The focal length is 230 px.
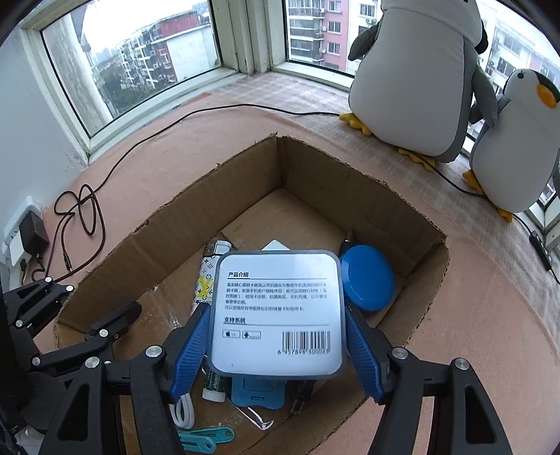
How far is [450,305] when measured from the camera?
0.16 meters

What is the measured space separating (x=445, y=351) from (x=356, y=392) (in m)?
0.11

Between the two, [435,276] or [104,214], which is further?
[104,214]

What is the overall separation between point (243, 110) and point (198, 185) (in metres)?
0.25

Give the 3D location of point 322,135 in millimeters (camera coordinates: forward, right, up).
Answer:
(290, 58, 126)

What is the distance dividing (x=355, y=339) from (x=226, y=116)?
1.192ft

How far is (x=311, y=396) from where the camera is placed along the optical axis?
12.2 centimetres

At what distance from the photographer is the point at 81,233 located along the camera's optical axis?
22.6cm

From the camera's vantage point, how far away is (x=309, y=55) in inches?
16.20

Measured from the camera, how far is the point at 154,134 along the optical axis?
1.080 ft

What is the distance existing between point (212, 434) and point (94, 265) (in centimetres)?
21.8

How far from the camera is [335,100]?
36.3 cm

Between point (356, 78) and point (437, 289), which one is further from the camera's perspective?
point (356, 78)

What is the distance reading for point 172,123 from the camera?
1.147 feet

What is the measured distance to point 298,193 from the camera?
0.721 ft

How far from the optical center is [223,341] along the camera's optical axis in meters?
0.10

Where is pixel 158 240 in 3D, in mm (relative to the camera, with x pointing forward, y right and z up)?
(160, -95, -9)

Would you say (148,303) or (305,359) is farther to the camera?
(148,303)

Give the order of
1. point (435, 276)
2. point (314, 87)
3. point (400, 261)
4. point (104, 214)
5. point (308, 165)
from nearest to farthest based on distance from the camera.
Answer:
point (435, 276) < point (400, 261) < point (308, 165) < point (104, 214) < point (314, 87)

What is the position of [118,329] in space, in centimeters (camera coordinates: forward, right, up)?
(12.8, -12.3, -7.4)

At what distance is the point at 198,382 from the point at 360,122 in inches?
14.08

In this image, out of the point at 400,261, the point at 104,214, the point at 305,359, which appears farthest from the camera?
the point at 104,214

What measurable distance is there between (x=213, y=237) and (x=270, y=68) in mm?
479
